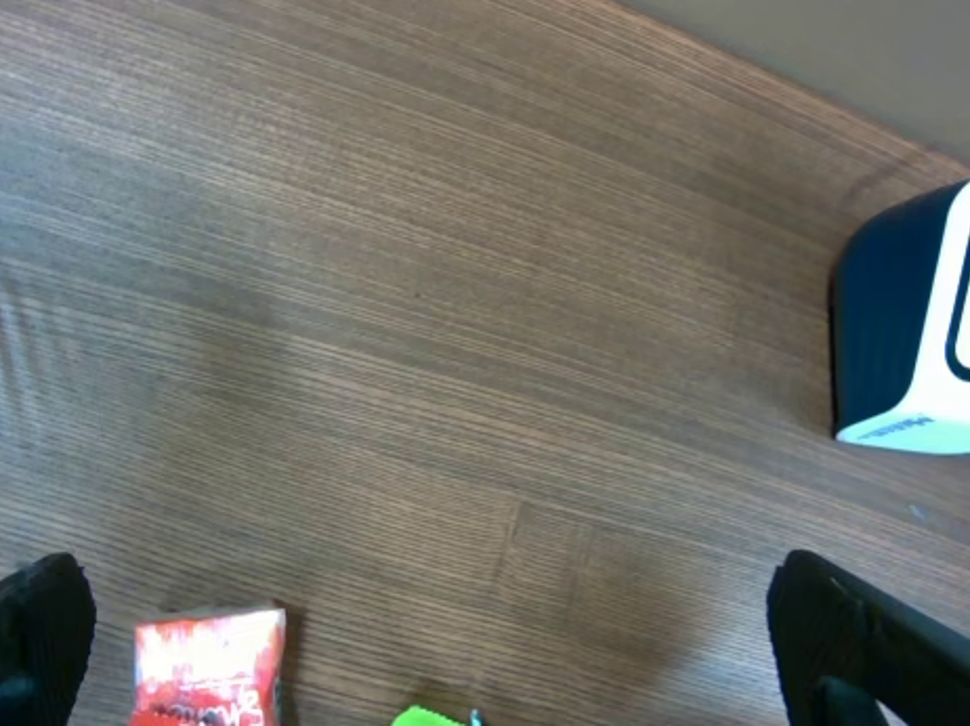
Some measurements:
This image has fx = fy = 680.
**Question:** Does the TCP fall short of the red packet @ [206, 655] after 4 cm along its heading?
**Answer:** Yes.

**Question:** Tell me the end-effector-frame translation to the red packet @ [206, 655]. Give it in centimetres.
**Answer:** left: 7.9, down: 12.8 and forward: 9.4

